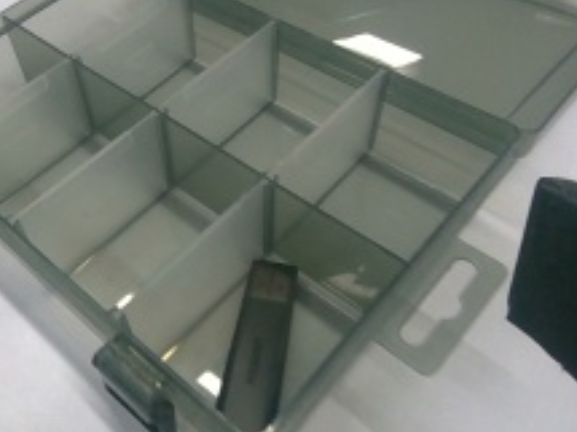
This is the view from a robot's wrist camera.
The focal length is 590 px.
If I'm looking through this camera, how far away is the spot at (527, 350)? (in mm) Approximately 196 mm.
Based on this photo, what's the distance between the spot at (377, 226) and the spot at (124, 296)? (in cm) roughly 9.4 cm
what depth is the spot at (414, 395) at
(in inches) The depth is 7.3 in.
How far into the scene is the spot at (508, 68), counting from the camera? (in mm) Its depth is about 271 mm.
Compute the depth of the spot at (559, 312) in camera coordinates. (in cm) That's 8.5 cm.
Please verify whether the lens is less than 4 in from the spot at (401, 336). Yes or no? No
